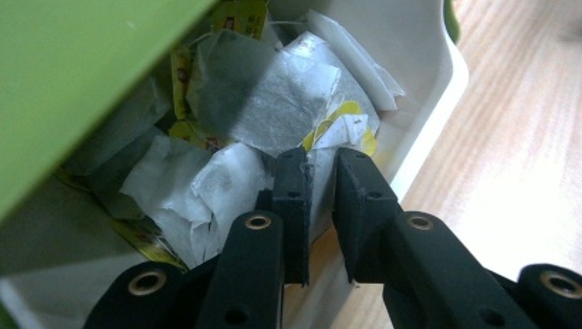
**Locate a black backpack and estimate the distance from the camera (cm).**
I can't find the black backpack in this picture.

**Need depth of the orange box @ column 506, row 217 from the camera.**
I don't see an orange box.

**Locate any paper tea bags and estimate the distance from the camera (cm).**
column 276, row 109, 11.4 centimetres

**Find a white plastic box. Give the pixel, then the depth in cm.**
column 423, row 145, 10.5 centimetres

